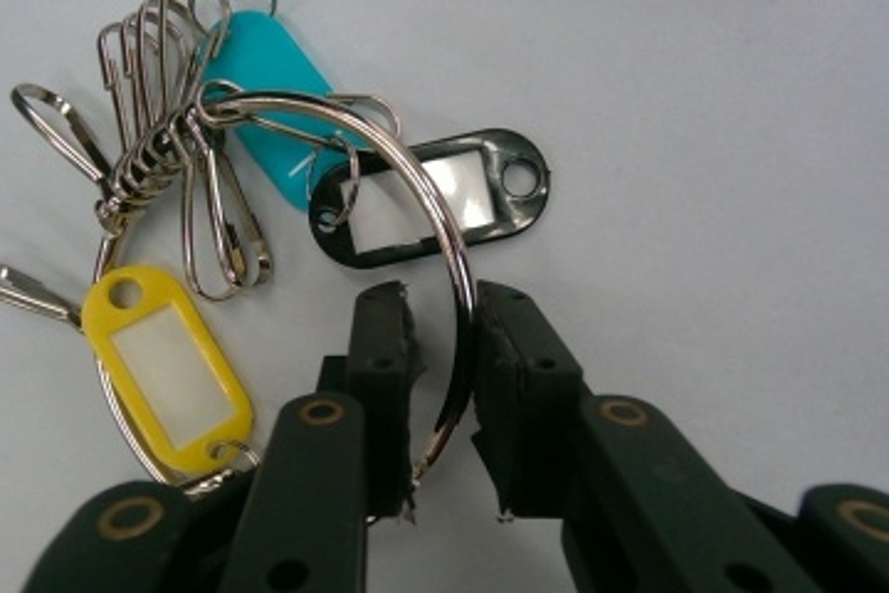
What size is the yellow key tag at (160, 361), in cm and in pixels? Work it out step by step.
Physical span: about 4.8 cm
Edge pixels: (109, 275), (222, 464)
Span in pixels = sqrt((222 - 109)^2 + (464 - 275)^2) = 220 px
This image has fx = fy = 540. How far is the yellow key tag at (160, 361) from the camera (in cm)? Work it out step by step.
Distance = focal length * physical span / span in pixels = 540 * 4.8 / 220 = 11.8 cm
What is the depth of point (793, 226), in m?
0.10
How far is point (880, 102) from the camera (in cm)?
9.9
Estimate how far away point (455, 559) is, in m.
0.12
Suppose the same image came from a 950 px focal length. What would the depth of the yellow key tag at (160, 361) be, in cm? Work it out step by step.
Distance = focal length * physical span / span in pixels = 950 * 4.8 / 220 = 20.7 cm
